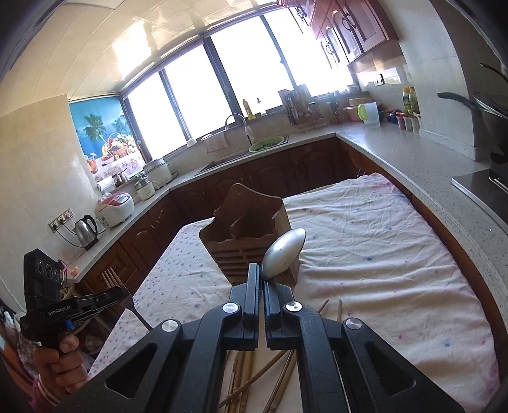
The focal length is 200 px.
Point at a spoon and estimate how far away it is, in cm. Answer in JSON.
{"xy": [286, 248], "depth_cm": 11.0}
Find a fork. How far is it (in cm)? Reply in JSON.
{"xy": [111, 280], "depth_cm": 20.0}
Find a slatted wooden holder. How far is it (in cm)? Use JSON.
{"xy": [249, 220], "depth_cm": 34.7}
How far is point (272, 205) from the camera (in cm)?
33.1
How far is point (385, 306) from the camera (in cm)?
22.1
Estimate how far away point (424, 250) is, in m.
0.257
